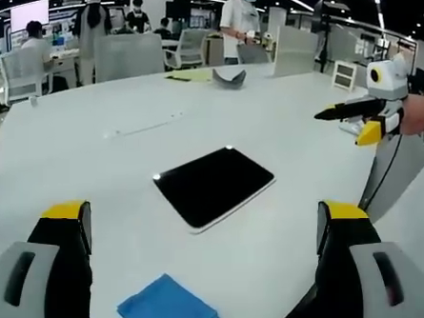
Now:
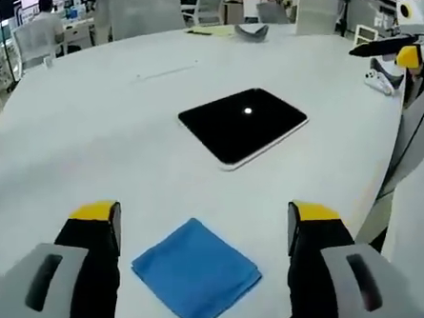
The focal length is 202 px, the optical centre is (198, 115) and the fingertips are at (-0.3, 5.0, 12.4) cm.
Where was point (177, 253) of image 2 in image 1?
[153, 302]
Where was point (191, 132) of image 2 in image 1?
[164, 196]
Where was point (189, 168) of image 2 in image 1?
[161, 231]
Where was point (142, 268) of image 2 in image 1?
[125, 310]
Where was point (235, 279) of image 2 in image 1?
out of view
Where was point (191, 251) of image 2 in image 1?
[164, 301]
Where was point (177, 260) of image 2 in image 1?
[153, 307]
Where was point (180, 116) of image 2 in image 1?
[155, 180]
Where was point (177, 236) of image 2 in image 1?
[152, 288]
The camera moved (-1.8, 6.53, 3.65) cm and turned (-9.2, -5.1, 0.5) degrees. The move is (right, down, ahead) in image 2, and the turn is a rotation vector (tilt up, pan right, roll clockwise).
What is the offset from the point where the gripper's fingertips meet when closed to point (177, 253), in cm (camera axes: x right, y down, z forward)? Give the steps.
Match in image 1: (153, 302)
Lens distortion: too large to triangulate
Depth: about 17.1 cm
Right of the camera: about -2.1 cm
Down from the camera: about 14.2 cm
Offset = (right, down, depth) - fingertips = (-2.1, 14.2, 17.1) - (-0.3, 5.0, 12.4) = (-1.8, 9.2, 4.7) cm
Would closing now pinch that exact spot? no
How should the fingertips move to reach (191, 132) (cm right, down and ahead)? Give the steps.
Match in image 1: (164, 196)
Lens distortion: too large to triangulate
Depth: about 34.4 cm
Right of the camera = (x - centre x) * depth / focal length = (191 - 198) * 34.4 / 202 = -1.2 cm
Down from the camera = (y - centre y) * depth / focal length = (132 - 115) * 34.4 / 202 = 2.9 cm
Offset = (right, down, depth) - fingertips = (-1.2, 2.9, 34.4) - (-0.3, 5.0, 12.4) = (-0.9, -2.1, 22.0) cm
Would closing now pinch that exact spot? no
